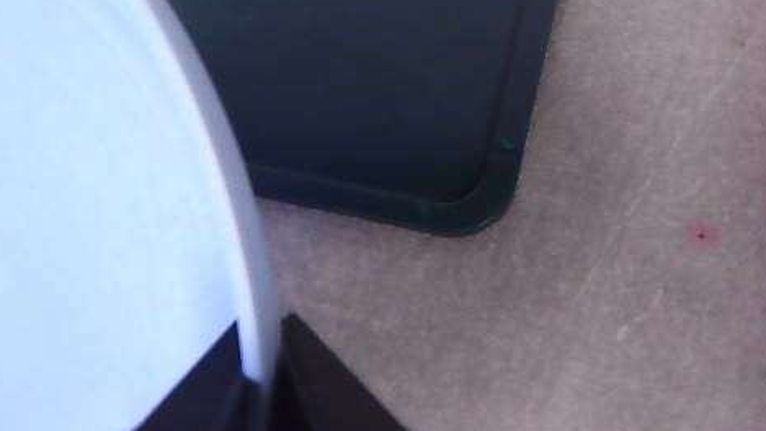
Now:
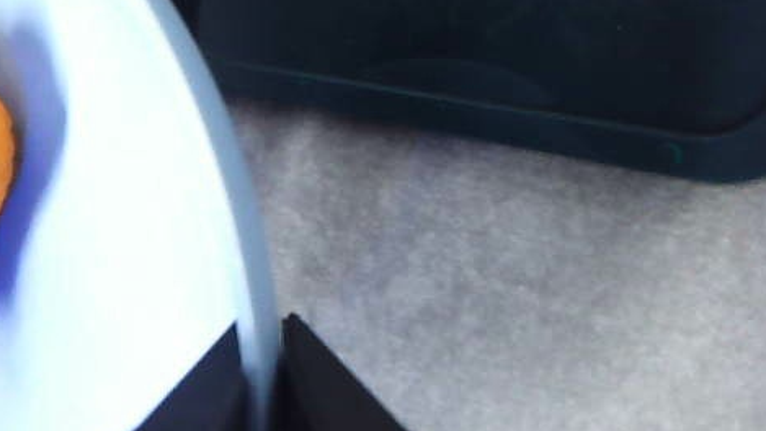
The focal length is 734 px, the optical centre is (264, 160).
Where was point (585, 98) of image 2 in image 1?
[371, 181]
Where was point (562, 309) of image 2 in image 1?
[351, 319]
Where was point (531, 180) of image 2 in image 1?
[335, 233]
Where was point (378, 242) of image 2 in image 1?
hidden
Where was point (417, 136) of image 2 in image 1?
[259, 201]
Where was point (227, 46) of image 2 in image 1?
hidden
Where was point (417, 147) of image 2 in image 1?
[259, 209]
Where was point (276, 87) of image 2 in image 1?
hidden
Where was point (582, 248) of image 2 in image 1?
[365, 278]
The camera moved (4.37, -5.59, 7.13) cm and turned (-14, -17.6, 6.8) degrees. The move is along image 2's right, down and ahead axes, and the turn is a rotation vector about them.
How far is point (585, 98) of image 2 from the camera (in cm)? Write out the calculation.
Same point in image 1: (371, 181)
Lens distortion: small
Without the rotation = (371, 181) rotated by (14, 17.6, -6.8) degrees = (618, -39)
Disparity in y = -39 - 98 = -137 px
Pixels from centre = -39 - 160 = -199 px
Depth = (focal length × move down - pixels from centre × move ahead) / disparity = (734 × (-5.59) - (-199) × 7.13) / (-137) = (-4103.06 - (-1418.87)) / (-137) = -2684.19 / (-137) = 19.6 cm
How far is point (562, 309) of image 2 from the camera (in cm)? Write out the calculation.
Same point in image 1: (351, 319)
Lens distortion: small
Without the rotation = (351, 319) rotated by (14, 17.6, -6.8) degrees = (601, 116)
Disparity in y = 116 - 309 = -193 px
Pixels from centre = 116 - 160 = -44 px
Depth = (focal length × move down - pixels from centre × move ahead) / disparity = (734 × (-5.59) - (-44) × 7.13) / (-193) = (-4103.06 - (-313.72)) / (-193) = -3789.34 / (-193) = 19.6 cm
